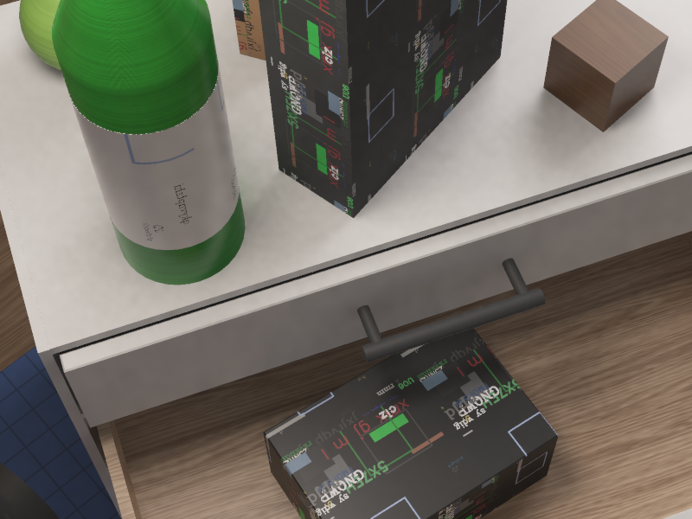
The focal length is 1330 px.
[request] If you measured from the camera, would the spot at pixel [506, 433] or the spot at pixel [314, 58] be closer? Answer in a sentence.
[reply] The spot at pixel [314, 58] is nearer the lens.
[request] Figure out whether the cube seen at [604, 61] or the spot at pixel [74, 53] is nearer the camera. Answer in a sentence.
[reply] It looks like the spot at pixel [74, 53] is nearer.
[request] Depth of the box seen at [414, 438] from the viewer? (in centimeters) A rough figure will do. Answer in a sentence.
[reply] The camera is 84 cm from the box seen at [414, 438].
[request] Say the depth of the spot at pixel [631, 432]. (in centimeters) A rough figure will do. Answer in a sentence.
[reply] Its depth is about 92 cm.
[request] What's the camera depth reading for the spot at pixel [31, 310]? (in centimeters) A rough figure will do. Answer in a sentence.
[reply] The depth is 77 cm.
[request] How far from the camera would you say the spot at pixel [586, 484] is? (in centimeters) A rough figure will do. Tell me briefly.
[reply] Estimated at 90 cm.
